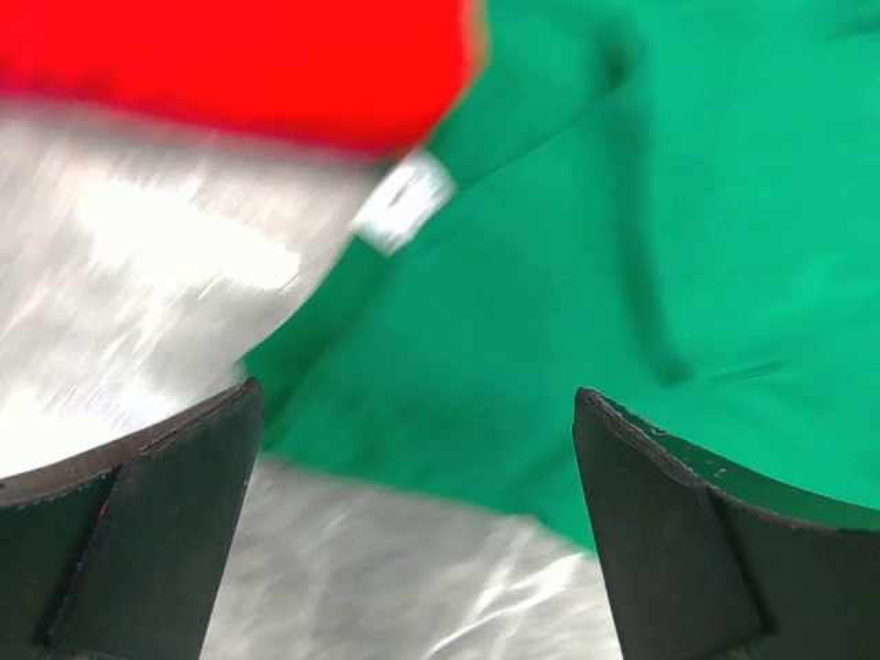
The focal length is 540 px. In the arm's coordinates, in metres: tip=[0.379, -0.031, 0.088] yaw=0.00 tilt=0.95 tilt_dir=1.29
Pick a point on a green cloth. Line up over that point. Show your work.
Green cloth: at (657, 237)
Spot straight below the gripper: (365, 380)
Gap right in the picture ≈ 0.138 m
Gap up in the picture ≈ 0.066 m
Picture right, in the arm's axes = (cos(yaw), sin(yaw)) = (cos(0.00), sin(0.00)) = (1.000, 0.000)
Picture up, in the arm's axes = (-sin(yaw), cos(yaw)) = (0.000, 1.000)
Move = gap right × picture right + gap up × picture up = 0.138 × (1.000, 0.000) + 0.066 × (0.000, 1.000) = (0.138, 0.066) m
Target = tip + move = (0.379, -0.031) + (0.138, 0.066) = (0.517, 0.035) m
Length of the move = √(0.138² + 0.066²) = 0.153 m
Already lined up (within 0.02 m)? 0.153 ≥ 0.02, so no
